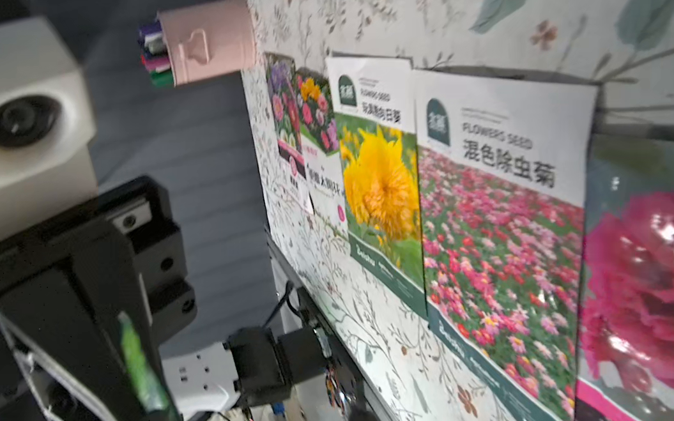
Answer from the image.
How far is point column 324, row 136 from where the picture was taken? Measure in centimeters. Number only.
40.4
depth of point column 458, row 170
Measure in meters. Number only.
0.243
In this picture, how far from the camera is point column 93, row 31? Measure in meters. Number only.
0.619
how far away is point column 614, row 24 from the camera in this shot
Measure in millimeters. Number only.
155
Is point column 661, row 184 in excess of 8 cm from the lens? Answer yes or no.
yes
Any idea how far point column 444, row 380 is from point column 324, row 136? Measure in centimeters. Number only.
21.1
